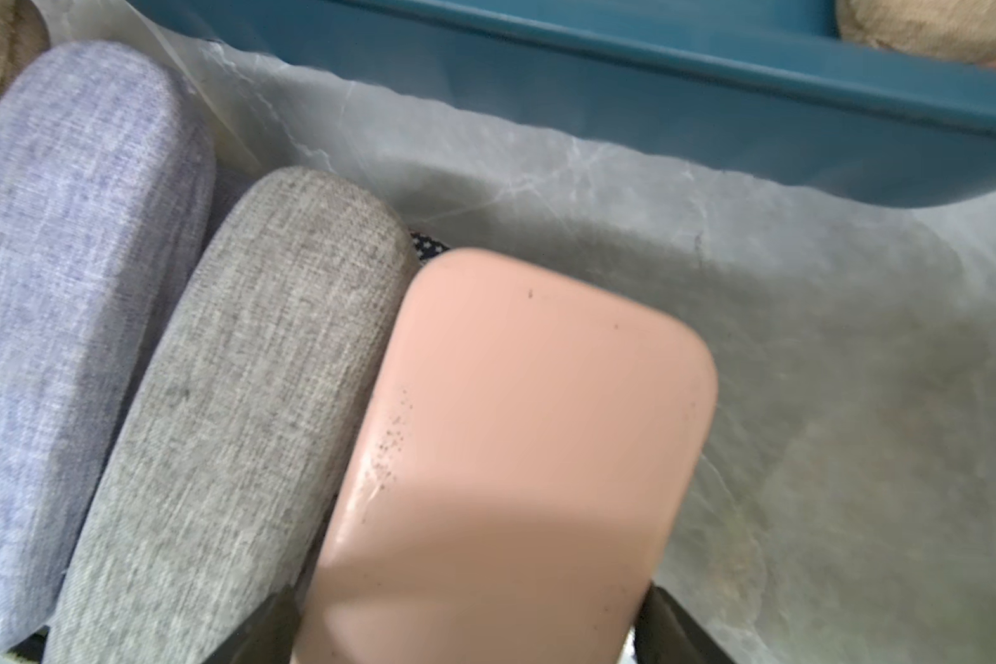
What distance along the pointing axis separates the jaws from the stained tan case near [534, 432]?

1.2 centimetres

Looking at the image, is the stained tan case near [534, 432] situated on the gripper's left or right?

Right

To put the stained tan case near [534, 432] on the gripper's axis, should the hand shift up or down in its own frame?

Up

